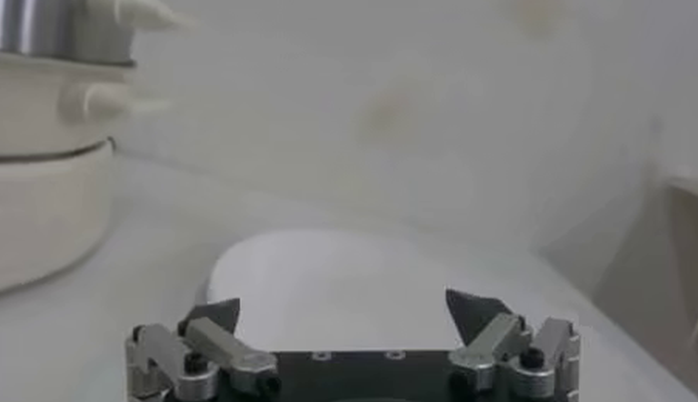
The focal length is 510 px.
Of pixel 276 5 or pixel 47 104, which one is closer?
pixel 47 104

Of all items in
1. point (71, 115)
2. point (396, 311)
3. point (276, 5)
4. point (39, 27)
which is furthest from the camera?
point (276, 5)

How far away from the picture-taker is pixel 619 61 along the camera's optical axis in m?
0.689

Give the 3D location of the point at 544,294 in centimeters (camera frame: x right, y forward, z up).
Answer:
(21.4, 57.9, -10.3)

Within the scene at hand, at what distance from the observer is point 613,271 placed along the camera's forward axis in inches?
29.61

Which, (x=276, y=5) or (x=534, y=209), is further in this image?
(x=534, y=209)

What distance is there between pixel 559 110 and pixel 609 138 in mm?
80

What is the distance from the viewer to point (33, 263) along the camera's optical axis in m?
0.308

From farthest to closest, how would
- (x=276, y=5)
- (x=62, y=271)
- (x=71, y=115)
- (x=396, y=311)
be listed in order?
(x=276, y=5)
(x=396, y=311)
(x=62, y=271)
(x=71, y=115)

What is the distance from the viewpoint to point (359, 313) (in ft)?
1.331

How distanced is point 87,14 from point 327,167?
17.43 inches

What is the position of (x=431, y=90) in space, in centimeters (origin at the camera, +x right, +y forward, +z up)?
(10.9, 68.9, 14.8)

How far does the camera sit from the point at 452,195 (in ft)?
2.366

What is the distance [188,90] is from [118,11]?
1.322ft

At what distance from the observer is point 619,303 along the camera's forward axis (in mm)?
763

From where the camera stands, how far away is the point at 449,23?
67.0 cm

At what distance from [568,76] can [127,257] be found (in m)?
0.590

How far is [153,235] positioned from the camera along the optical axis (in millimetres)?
461

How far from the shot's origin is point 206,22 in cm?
66.2

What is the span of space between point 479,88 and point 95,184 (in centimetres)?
50.8

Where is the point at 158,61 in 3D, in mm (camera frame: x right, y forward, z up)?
(-255, 669, 188)

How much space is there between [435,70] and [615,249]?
14.27 inches
